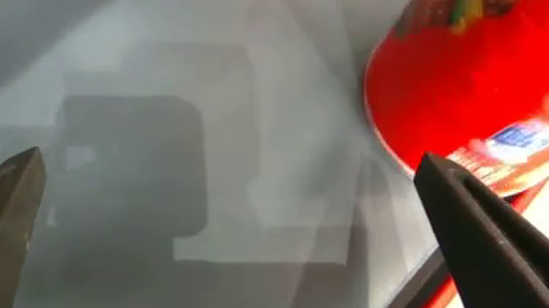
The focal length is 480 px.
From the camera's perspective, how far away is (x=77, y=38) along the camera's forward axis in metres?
0.165

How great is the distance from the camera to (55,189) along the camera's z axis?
14.4 centimetres

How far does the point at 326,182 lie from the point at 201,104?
48mm

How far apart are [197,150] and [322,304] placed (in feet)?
0.201

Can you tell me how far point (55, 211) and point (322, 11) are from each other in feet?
0.381

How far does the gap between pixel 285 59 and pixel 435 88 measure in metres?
0.058

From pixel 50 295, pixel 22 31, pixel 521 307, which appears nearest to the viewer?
pixel 521 307

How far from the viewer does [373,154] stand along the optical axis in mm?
163

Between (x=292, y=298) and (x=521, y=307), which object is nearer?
(x=521, y=307)

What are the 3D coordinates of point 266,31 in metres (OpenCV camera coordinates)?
(-0.004, -0.043, 0.175)

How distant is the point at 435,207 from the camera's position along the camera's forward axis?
12.4 cm

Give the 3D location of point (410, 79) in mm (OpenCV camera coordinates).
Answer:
(35, -19, 137)

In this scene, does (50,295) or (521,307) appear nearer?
(521,307)

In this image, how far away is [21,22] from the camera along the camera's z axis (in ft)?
0.539

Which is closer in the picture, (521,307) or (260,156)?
(521,307)

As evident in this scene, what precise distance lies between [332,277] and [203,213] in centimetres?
4.3

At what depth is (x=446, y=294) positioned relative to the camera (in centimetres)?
15.0

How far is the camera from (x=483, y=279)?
103 millimetres

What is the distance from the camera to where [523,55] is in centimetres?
10.5

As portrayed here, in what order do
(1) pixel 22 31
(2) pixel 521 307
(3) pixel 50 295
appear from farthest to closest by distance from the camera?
(1) pixel 22 31 > (3) pixel 50 295 > (2) pixel 521 307

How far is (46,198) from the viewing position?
0.468 ft

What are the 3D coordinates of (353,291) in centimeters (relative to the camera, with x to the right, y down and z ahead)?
(2.3, 4.1, 14.6)

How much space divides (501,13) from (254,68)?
83 mm
